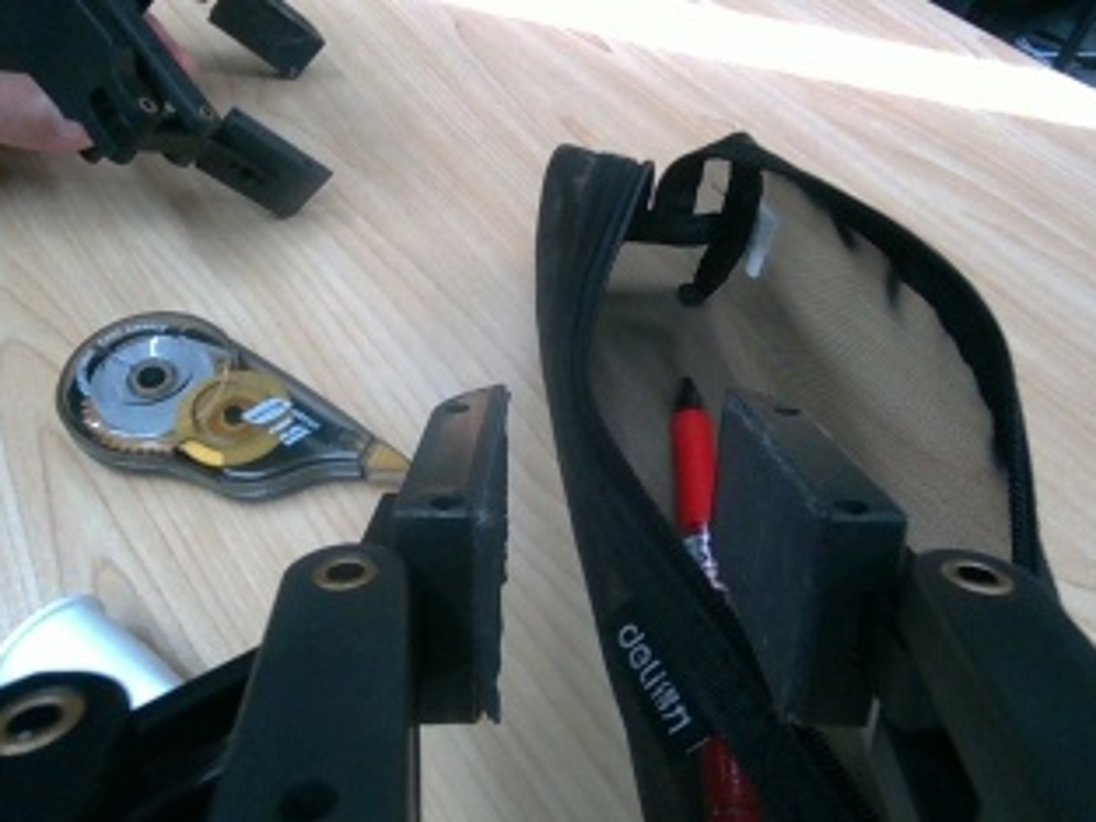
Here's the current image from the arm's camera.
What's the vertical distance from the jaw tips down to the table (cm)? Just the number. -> 9.1
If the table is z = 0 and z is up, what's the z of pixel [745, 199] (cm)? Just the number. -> 4.7
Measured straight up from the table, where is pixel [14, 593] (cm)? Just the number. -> 0.0
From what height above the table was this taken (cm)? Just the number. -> 18.6
